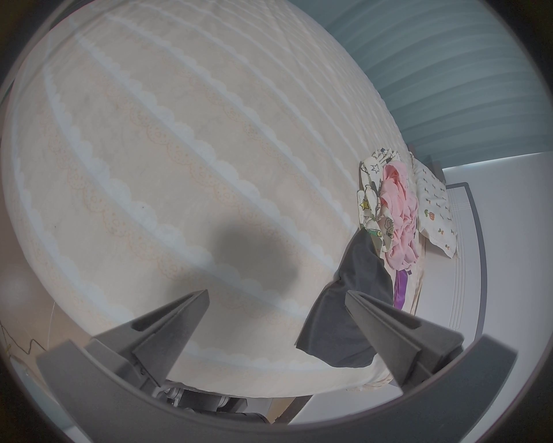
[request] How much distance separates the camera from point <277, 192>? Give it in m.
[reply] Point <277, 192> sits 0.164 metres from the camera.
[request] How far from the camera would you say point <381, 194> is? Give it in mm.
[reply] Looking through the camera, point <381, 194> is about 252 millimetres away.
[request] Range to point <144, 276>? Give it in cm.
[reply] The camera is separated from point <144, 276> by 8.8 centimetres.
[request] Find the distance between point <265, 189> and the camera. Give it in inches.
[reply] Point <265, 189> has a depth from the camera of 6.1 inches.
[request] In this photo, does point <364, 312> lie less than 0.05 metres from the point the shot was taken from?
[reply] No.
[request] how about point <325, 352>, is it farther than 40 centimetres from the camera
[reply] No.
